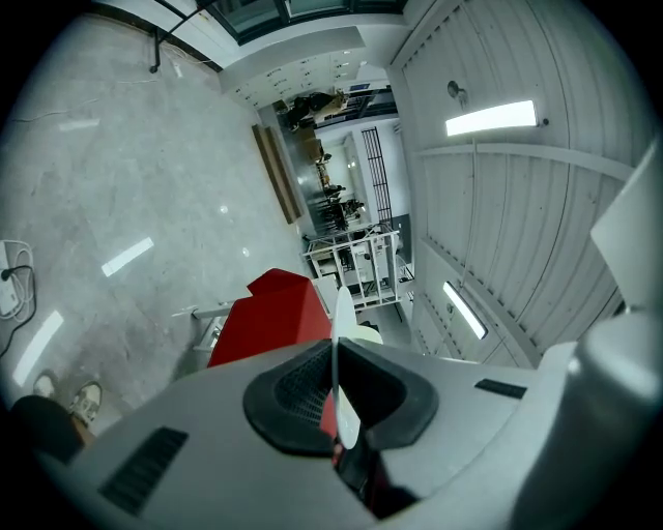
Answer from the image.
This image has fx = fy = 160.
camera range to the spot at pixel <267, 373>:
6.3 centimeters
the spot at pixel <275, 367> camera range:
6.7 centimeters
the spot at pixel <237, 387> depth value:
5.0 centimeters
